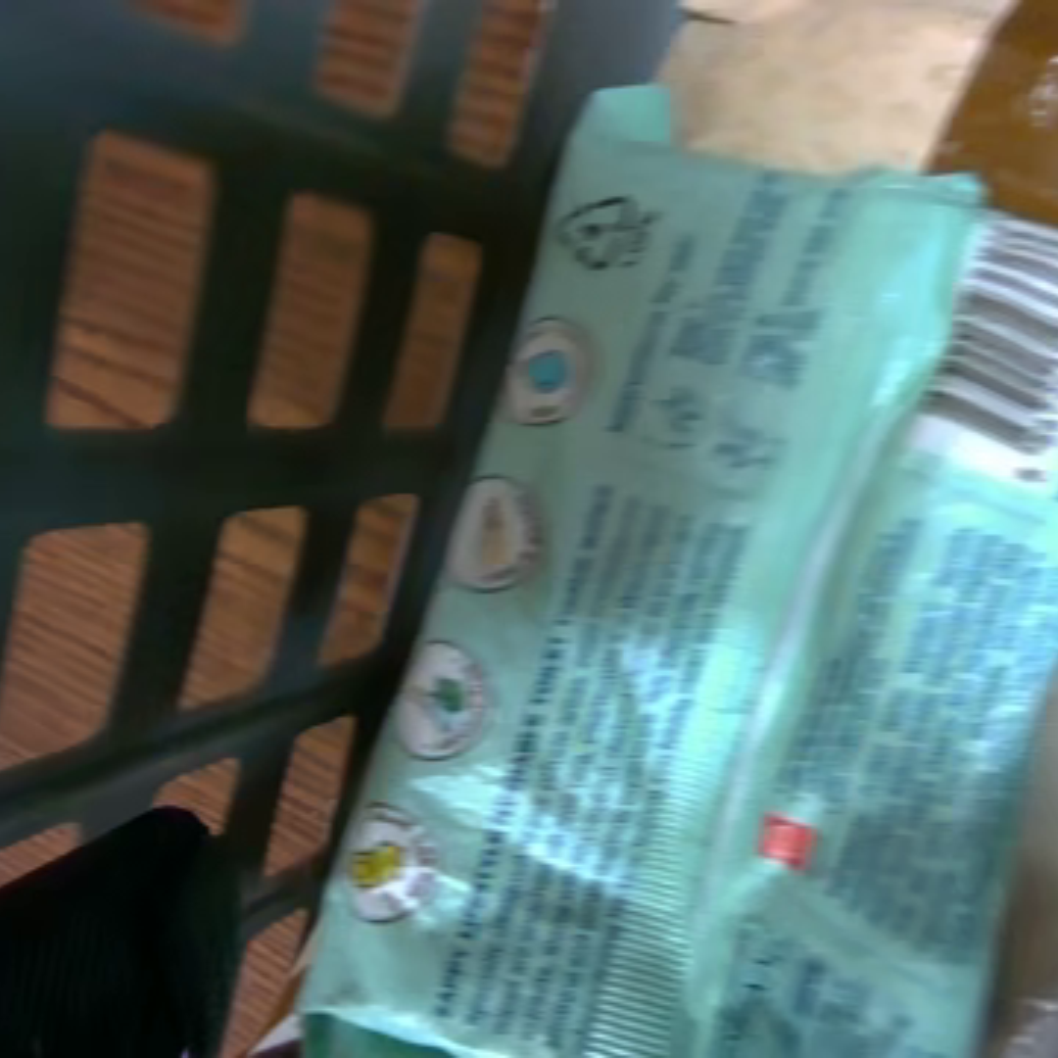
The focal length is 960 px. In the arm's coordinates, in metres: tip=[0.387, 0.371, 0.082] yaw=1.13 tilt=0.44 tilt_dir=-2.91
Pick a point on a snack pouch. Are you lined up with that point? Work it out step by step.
Snack pouch: pixel (739, 298)
Where the gripper would land: (664, 866)
Error right in the image ≈ 0.004 m
Error up in the image ≈ 0.057 m
Image right, in the arm's axes = (cos(yaw), sin(yaw)) = (cos(1.13), sin(1.13)) = (0.427, 0.904)
Image up, in the arm's axes = (-sin(yaw), cos(yaw)) = (-0.904, 0.427)
Move = error right × image right + error up × image up = 0.004 × (0.427, 0.904) + 0.057 × (-0.904, 0.427) = (-0.050, 0.028) m
New position = tip + move = (0.387, 0.371) + (-0.050, 0.028) = (0.337, 0.399) m
Distance to move = √((-0.050)² + 0.028²) = 0.057 m
Lined up (within 0.02 m)? 0.057 ≥ 0.02, so no
